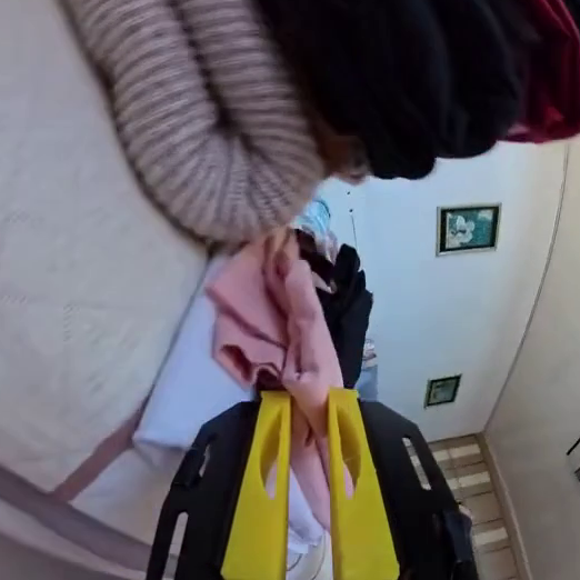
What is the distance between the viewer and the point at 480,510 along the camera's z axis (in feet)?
8.995

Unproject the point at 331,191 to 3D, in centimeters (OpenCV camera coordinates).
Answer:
(26.4, -65.5, 206.0)

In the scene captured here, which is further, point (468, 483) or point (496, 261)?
point (468, 483)

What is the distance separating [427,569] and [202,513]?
5.6cm

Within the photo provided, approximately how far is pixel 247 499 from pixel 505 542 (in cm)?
444.3

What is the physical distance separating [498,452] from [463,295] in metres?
2.365

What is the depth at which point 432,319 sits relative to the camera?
264.7 cm

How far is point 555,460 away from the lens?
2.004m

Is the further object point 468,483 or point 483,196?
point 468,483

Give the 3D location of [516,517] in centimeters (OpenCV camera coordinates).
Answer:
(279.7, 246.3, 241.7)

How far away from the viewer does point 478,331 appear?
270.2cm

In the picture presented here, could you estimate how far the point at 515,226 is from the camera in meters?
2.165

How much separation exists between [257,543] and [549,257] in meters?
3.225

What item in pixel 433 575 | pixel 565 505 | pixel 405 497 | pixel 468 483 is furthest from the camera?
pixel 468 483

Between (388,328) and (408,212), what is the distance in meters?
1.039

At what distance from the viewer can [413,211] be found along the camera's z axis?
7.094 ft

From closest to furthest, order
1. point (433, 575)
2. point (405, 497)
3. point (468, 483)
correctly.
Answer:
point (433, 575), point (405, 497), point (468, 483)

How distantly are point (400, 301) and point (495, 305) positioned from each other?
0.957 metres

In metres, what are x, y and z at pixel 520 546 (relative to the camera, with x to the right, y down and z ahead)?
(2.779, 2.696, 2.128)

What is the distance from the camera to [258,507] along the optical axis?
6.4cm

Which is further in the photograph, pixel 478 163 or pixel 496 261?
pixel 496 261

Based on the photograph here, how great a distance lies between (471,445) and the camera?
3.515 meters

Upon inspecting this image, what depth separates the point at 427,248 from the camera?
230.2 cm
